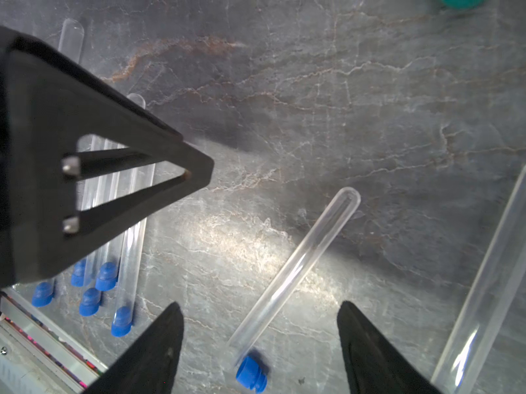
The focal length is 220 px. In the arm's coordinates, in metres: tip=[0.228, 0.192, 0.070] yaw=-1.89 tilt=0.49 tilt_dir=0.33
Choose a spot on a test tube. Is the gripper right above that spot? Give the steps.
Test tube: pixel (339, 211)
Where the gripper would land: (287, 263)
Gap right in the picture ≈ 0.032 m
Gap up in the picture ≈ 0.036 m
Picture right, in the arm's axes = (cos(yaw), sin(yaw)) = (cos(-1.89), sin(-1.89)) = (-0.314, -0.949)
Picture up, in the arm's axes = (-sin(yaw), cos(yaw)) = (0.949, -0.314)
Move = gap right × picture right + gap up × picture up = 0.032 × (-0.314, -0.949) + 0.036 × (0.949, -0.314) = (0.024, -0.042) m
Target = tip + move = (0.228, 0.192) + (0.024, -0.042) = (0.252, 0.150) m
Distance to move = √(0.024² + (-0.042)²) = 0.048 m
Lined up (within 0.02 m)? 0.048 ≥ 0.02, so no
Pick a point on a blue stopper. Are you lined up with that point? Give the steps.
Blue stopper: pixel (251, 378)
Where the gripper would land: (287, 263)
Gap right in the picture ≈ -0.023 m
Gap up in the picture ≈ -0.077 m
Picture right, in the arm's axes = (cos(yaw), sin(yaw)) = (cos(-1.89), sin(-1.89)) = (-0.314, -0.949)
Picture up, in the arm's axes = (-sin(yaw), cos(yaw)) = (0.949, -0.314)
Move = gap right × picture right + gap up × picture up = -0.023 × (-0.314, -0.949) + (-0.077) × (0.949, -0.314) = (-0.066, 0.046) m
Target = tip + move = (0.228, 0.192) + (-0.066, 0.046) = (0.162, 0.238) m
Distance to move = √((-0.066)² + 0.046²) = 0.080 m
Lined up (within 0.02 m)? 0.080 ≥ 0.02, so no
